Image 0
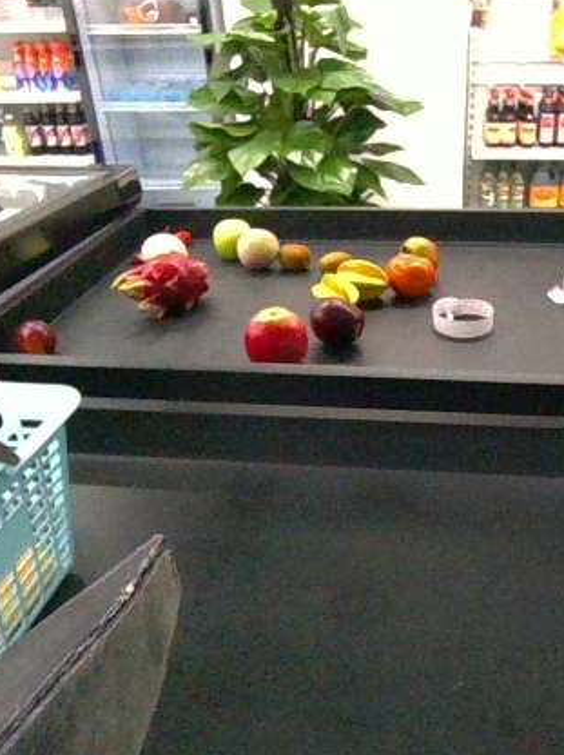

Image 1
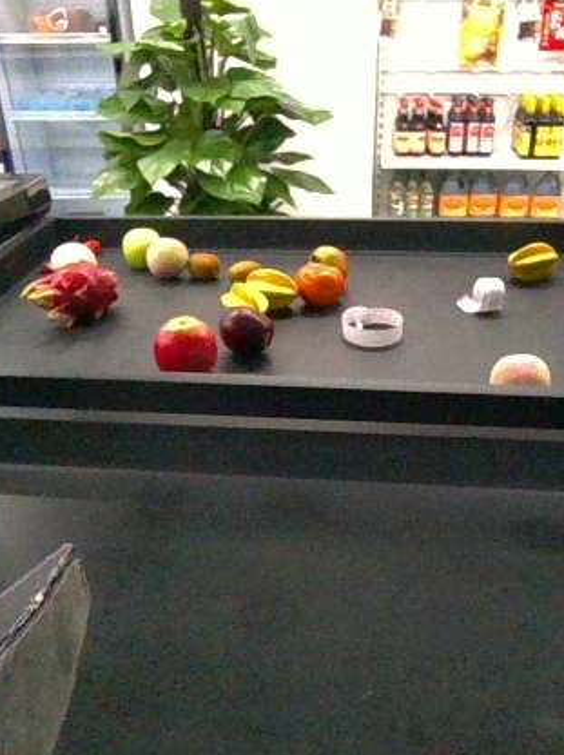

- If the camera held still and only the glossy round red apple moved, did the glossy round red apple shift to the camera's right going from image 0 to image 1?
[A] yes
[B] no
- [B]
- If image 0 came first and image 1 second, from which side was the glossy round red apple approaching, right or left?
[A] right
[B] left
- [A]
